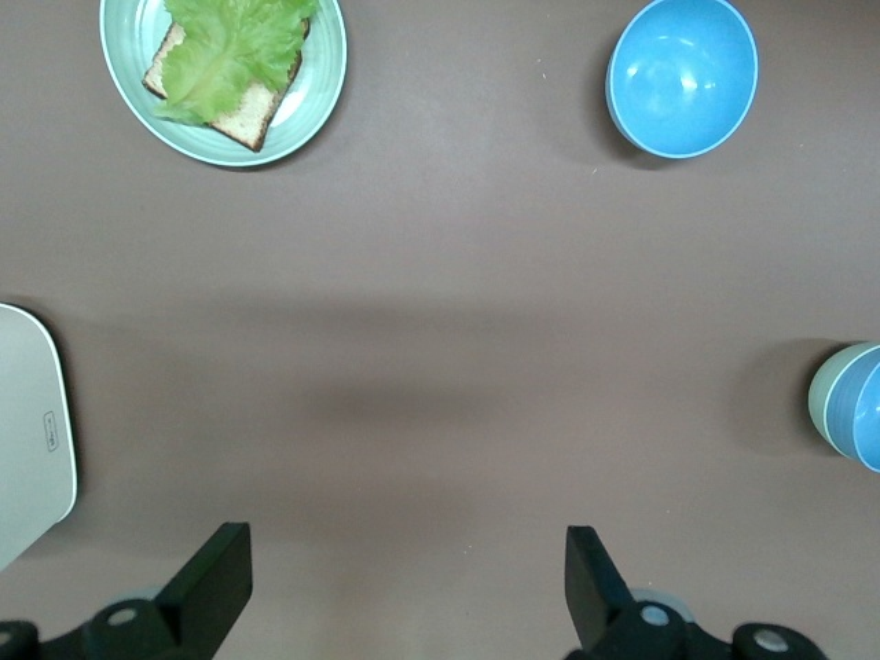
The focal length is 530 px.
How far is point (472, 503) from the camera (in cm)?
59.9
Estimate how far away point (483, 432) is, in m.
0.578
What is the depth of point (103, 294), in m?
0.510
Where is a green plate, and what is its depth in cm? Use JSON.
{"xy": [132, 24], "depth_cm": 44.6}
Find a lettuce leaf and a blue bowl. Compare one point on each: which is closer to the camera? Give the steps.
Lettuce leaf: pixel (239, 41), depth: about 43.7 cm
Blue bowl: pixel (682, 69), depth: about 49.9 cm
Comparison: 43.7 < 49.9
Closer to the camera: lettuce leaf
